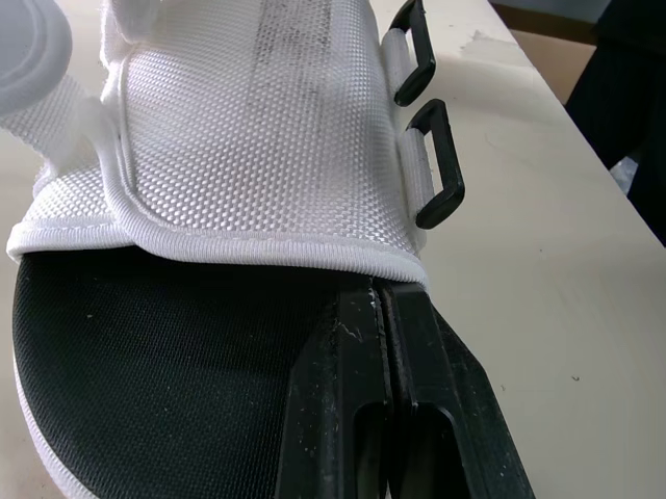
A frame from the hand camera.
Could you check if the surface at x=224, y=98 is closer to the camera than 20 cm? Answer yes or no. yes
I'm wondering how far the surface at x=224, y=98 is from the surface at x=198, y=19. 3.2 cm
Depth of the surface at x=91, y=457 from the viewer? 7.5 cm
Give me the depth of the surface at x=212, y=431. 7.9 cm
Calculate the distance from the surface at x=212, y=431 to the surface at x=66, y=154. 7.3 cm
